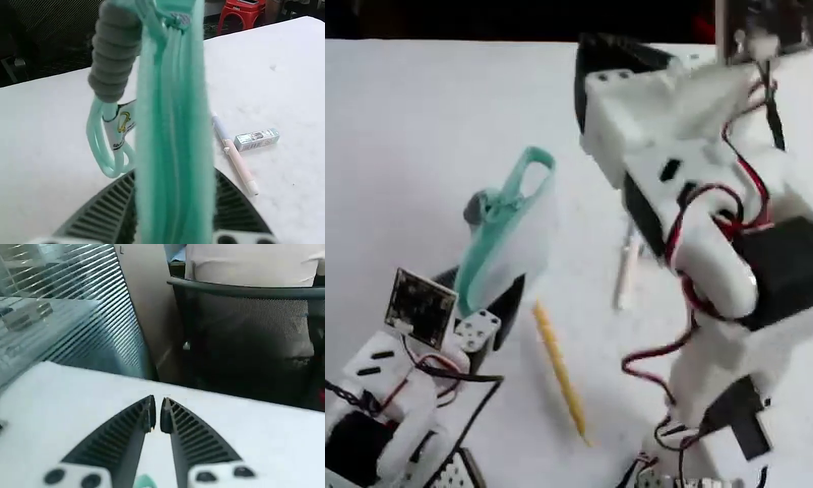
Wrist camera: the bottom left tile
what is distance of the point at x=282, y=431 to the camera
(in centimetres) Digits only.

45.7

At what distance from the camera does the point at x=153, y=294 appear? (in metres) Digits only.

1.271

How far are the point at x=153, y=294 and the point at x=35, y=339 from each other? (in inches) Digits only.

27.1

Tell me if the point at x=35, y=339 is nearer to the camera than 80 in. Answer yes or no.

yes

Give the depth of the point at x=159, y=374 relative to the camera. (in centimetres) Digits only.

139.7

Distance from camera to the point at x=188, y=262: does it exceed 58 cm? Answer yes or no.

yes

